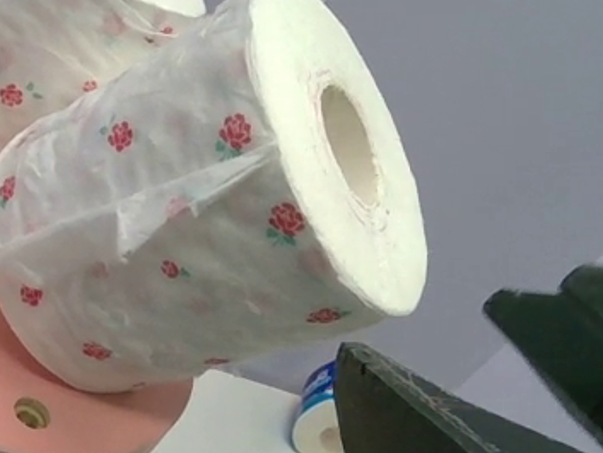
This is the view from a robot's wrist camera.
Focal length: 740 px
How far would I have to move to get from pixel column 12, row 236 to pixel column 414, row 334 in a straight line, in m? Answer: 0.908 m
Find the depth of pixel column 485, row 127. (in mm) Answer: 917 mm
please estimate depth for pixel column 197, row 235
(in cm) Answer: 20.2 cm
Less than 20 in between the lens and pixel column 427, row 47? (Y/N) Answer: N
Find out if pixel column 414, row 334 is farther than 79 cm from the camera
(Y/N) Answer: Y
